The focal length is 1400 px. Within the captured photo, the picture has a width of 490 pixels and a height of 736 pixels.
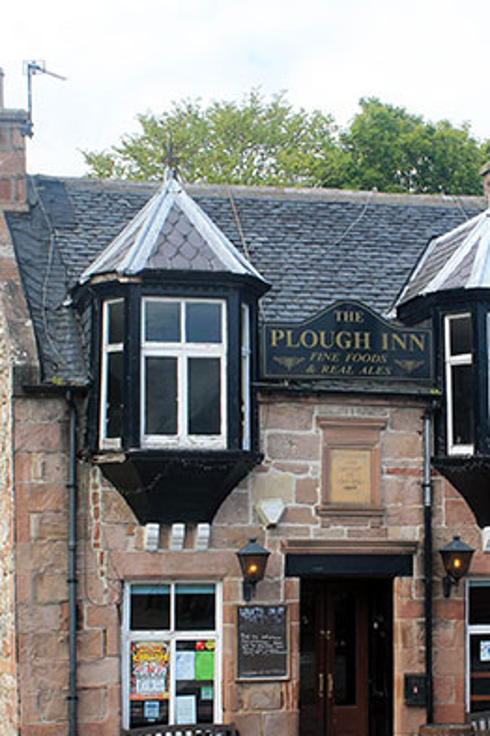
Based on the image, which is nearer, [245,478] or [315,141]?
[245,478]

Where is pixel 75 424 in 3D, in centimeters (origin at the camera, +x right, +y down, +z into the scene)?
(-195, 65, 1621)

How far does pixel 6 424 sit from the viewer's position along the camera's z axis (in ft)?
54.8

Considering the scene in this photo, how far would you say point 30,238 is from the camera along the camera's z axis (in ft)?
60.7

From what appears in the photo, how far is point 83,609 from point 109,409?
7.58 ft

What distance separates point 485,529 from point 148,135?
2793 centimetres

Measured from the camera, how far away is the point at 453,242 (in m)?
18.6

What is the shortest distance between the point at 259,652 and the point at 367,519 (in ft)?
6.70

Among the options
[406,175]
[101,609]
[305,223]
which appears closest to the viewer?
[101,609]

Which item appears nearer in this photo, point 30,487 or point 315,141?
point 30,487

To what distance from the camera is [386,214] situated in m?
20.3

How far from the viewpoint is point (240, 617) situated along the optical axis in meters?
16.2

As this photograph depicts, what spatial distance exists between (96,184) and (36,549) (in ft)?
19.8

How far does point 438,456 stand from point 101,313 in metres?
4.36

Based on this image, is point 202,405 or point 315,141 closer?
point 202,405

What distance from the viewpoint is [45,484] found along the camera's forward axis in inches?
633

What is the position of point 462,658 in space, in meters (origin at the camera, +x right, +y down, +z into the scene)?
(2.65, 3.53, 16.78)

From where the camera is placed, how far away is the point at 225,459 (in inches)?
623

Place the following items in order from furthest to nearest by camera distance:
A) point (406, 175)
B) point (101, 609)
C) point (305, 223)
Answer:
point (406, 175), point (305, 223), point (101, 609)

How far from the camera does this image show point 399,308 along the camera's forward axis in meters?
18.0

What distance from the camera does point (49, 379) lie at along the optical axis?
16.4m

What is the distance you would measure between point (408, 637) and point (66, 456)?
15.2ft

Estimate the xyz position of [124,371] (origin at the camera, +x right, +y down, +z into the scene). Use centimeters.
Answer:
(-137, 4, 1594)
